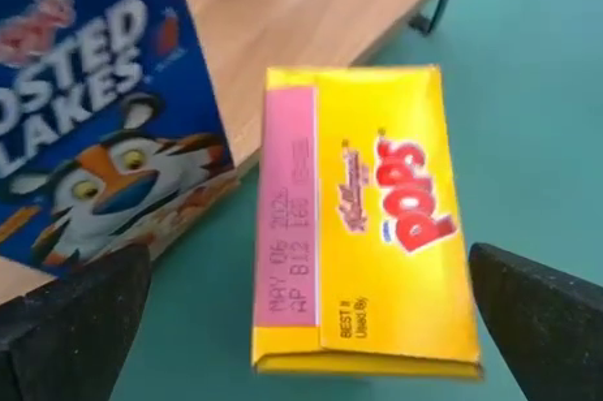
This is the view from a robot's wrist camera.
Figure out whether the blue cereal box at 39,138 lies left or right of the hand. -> Horizontally, the blue cereal box at 39,138 is offset from the gripper to the left.
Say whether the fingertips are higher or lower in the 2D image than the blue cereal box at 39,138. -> In the 2D image, the fingertips appear lower than the blue cereal box at 39,138.
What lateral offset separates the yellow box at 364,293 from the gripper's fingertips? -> The lateral shift required before the jaws line up with the yellow box at 364,293 is 0.007 m right.
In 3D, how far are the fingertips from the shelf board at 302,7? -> The gap from the gripper tips to the shelf board at 302,7 is around 0.155 m.
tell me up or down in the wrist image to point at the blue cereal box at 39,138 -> For pointing at the blue cereal box at 39,138, the required shift in the wrist image is up.
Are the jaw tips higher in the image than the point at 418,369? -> Yes.
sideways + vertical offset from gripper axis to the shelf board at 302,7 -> The in-plane displacement from the gripper axis to the shelf board at 302,7 amounts to 0.005 m right and 0.069 m up.
